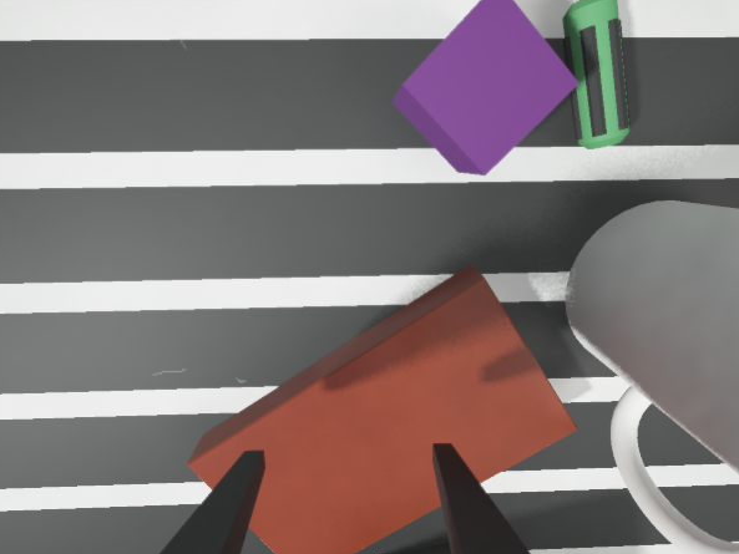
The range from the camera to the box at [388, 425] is 7.2 inches.
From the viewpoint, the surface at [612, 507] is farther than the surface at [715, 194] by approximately 1.8 inches.
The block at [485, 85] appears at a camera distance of 5.1 inches.
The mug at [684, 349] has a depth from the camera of 4.8 inches.
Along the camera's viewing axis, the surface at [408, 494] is 7.6 inches out.
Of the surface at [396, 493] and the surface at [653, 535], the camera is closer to the surface at [396, 493].
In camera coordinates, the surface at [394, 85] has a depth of 6.5 inches.
